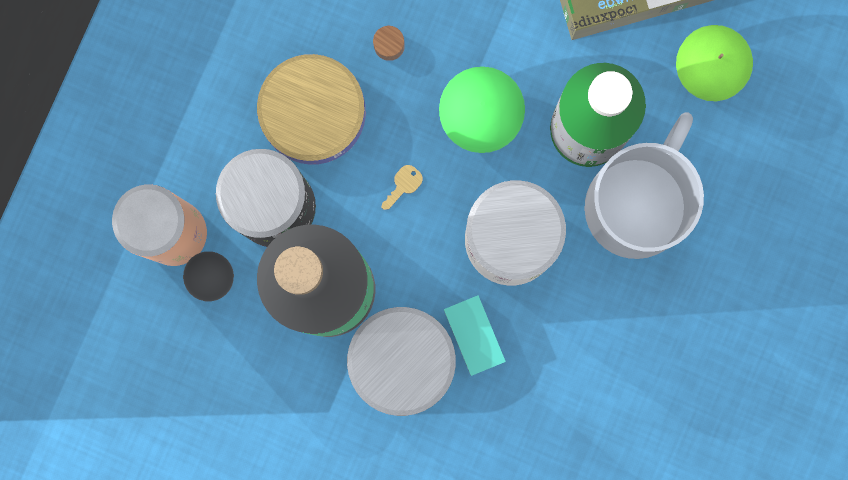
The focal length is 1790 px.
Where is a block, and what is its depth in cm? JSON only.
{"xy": [474, 335], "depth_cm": 141.3}
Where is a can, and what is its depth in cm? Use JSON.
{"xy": [264, 195], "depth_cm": 131.9}
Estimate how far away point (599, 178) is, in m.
1.346
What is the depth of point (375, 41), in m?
1.429
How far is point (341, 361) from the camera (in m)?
1.432
